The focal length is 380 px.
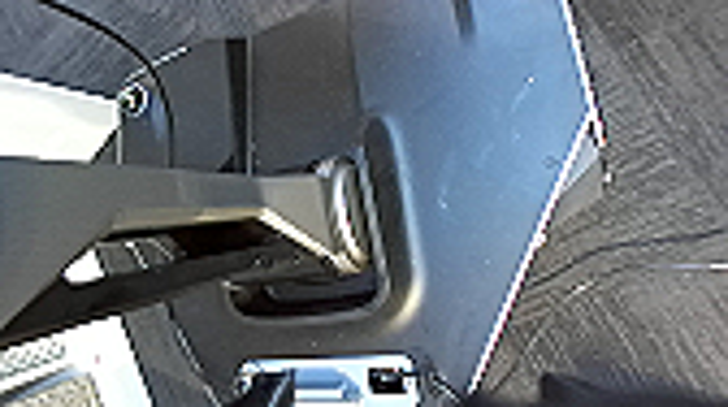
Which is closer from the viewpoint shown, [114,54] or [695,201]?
[695,201]

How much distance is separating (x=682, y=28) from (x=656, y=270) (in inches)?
15.17

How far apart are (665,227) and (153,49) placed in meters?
1.131

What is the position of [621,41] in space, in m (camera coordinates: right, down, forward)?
(0.442, -0.273, 0.619)

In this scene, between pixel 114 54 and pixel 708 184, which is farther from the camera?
pixel 114 54

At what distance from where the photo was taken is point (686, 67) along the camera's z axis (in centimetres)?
58.7

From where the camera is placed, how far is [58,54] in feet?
3.497

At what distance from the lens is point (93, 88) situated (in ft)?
3.368

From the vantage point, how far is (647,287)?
23.55 inches

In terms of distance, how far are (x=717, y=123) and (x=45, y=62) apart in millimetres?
1557

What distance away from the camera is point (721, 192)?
544mm

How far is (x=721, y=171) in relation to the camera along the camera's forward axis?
54.7 centimetres

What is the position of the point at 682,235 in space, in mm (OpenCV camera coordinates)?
(496, 44, 566)

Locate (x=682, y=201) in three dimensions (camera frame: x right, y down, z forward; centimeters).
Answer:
(49.2, -0.8, 56.1)

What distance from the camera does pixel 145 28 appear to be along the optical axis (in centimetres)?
95.6

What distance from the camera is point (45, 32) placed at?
1.075 meters

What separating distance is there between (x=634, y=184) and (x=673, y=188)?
5.1cm

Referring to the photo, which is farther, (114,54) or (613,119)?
(114,54)

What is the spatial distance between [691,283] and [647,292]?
0.057m

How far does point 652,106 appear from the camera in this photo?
0.586 meters

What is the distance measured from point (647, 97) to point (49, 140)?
1131 millimetres
